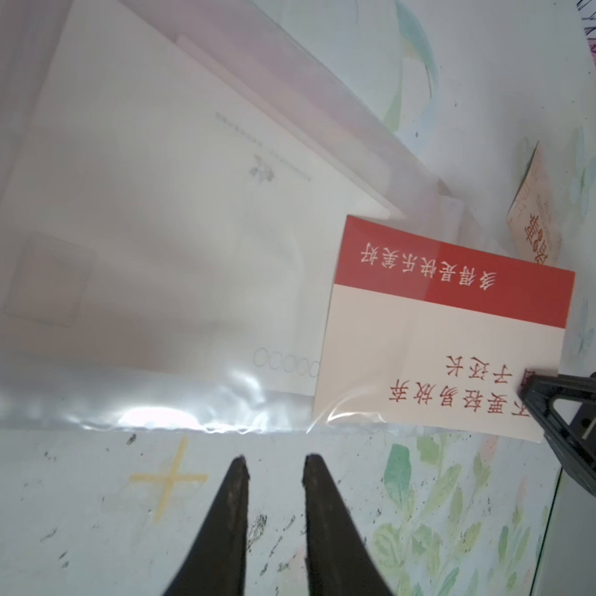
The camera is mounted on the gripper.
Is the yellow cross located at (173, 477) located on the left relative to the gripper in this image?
Yes
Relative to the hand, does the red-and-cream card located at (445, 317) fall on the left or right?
Right
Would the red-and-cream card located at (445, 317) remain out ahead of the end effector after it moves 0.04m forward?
Yes
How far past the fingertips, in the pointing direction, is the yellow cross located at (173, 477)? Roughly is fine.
1in
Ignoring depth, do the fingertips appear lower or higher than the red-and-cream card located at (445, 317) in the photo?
Lower
